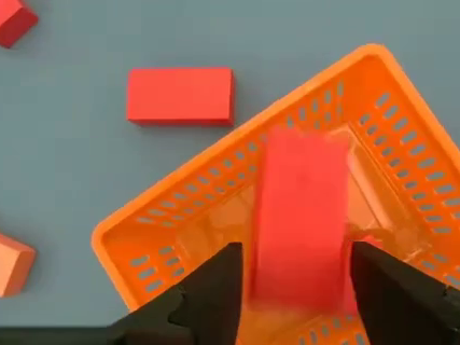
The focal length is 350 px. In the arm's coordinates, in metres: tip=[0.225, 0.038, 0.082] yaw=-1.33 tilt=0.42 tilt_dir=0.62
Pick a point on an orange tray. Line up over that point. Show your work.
Orange tray: at (435, 184)
Where the gripper would land: (296, 256)
Error right in the picture ≈ 0.060 m
Error up in the picture ≈ 0.025 m
Picture right, in the arm's axes = (cos(yaw), sin(yaw)) = (cos(-1.33), sin(-1.33)) = (0.238, -0.971)
Picture up, in the arm's axes = (-sin(yaw), cos(yaw)) = (0.971, 0.238)
Move = error right · picture right + error up · picture up = 0.060 · (0.238, -0.971) + 0.025 · (0.971, 0.238) = (0.039, -0.052) m
Goal = tip + move = (0.225, 0.038) + (0.039, -0.052) = (0.264, -0.014) m
Distance to move = √(0.039² + (-0.052)²) = 0.065 m
Lined up before the move (within 0.02 m)? 0.065 ≥ 0.02, so no
